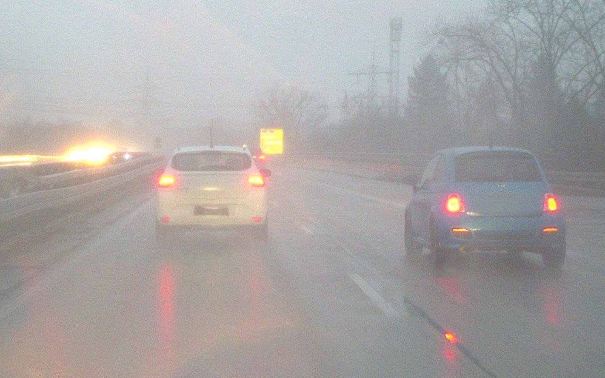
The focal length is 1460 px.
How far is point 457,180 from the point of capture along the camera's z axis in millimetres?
16771

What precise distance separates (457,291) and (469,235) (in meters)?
0.70

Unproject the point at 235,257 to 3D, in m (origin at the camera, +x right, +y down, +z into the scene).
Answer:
(-0.97, 0.98, 20.95)

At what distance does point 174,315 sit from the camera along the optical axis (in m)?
20.8

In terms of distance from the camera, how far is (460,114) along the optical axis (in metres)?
16.8

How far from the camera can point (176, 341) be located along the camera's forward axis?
20875mm

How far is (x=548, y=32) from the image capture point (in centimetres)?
1671

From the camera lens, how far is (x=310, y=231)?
21.1m

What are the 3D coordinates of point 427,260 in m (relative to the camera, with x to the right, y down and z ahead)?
(1.43, 0.82, 16.73)

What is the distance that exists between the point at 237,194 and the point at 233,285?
51.0 inches

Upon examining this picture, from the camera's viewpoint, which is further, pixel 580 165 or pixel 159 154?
pixel 159 154

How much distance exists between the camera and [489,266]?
54.6ft

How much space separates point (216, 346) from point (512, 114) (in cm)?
637

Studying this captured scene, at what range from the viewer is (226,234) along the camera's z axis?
20.9m

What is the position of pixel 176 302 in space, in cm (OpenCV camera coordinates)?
(-181, 162, 2091)

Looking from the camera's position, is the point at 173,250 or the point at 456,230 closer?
the point at 456,230

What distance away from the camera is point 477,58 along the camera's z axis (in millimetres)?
16714

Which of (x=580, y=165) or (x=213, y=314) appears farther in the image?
(x=213, y=314)

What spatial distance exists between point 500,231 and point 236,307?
5529 millimetres

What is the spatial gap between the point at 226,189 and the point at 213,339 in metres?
2.13

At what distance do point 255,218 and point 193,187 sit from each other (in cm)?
100
